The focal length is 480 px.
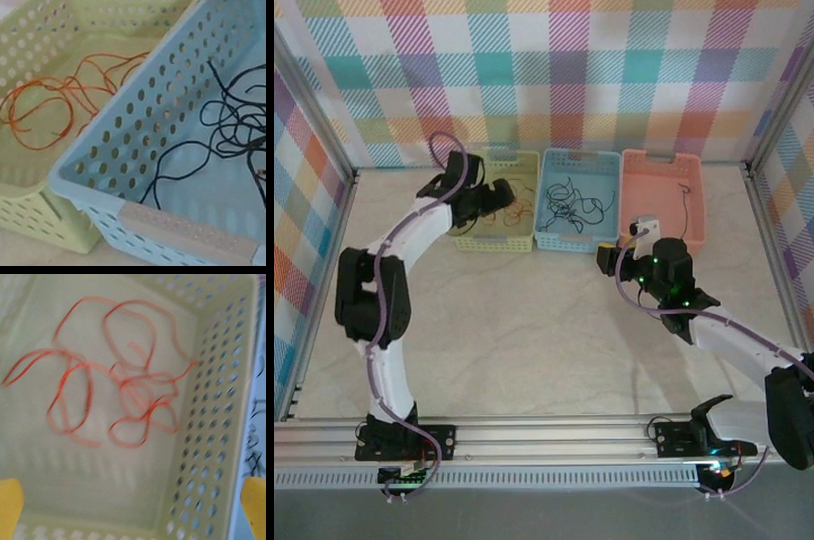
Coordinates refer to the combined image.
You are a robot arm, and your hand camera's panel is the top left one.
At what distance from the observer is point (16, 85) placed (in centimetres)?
52.7

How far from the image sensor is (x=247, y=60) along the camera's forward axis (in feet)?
1.49

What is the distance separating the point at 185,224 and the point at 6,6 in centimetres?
57.2

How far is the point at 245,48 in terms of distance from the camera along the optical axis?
45.6 centimetres

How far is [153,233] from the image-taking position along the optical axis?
245 millimetres

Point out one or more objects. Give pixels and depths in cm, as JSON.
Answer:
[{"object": "blue basket", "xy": [195, 238], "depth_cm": 22.6}]

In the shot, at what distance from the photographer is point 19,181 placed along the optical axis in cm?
43.9

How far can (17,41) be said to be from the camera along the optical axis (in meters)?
0.52

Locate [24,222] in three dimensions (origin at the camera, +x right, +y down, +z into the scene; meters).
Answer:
(-0.077, 0.066, 0.357)

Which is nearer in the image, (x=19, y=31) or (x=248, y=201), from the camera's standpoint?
(x=248, y=201)

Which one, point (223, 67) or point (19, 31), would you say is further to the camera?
point (19, 31)

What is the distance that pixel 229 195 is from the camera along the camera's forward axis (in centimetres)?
34.2

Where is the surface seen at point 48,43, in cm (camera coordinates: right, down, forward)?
(-9.1, -9.8, 55.4)

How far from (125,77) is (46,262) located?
0.22 metres

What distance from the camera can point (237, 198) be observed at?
338 millimetres

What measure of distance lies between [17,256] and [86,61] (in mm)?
254

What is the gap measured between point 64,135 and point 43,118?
0.156ft

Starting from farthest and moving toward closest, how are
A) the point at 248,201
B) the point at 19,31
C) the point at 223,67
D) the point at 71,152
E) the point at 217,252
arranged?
the point at 19,31, the point at 223,67, the point at 248,201, the point at 71,152, the point at 217,252
